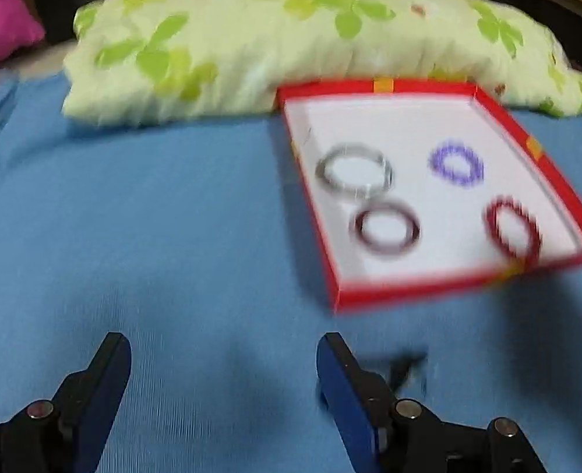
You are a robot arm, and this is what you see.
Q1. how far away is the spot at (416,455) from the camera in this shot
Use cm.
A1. 6.4 centimetres.

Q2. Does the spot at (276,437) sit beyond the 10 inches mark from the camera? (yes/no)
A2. No.

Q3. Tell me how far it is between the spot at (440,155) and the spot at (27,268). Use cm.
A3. 39.1 centimetres.

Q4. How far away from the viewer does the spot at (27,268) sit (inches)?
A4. 9.5 inches.

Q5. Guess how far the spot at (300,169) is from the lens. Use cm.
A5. 29.4 centimetres.

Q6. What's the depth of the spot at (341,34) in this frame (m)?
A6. 0.319 metres.

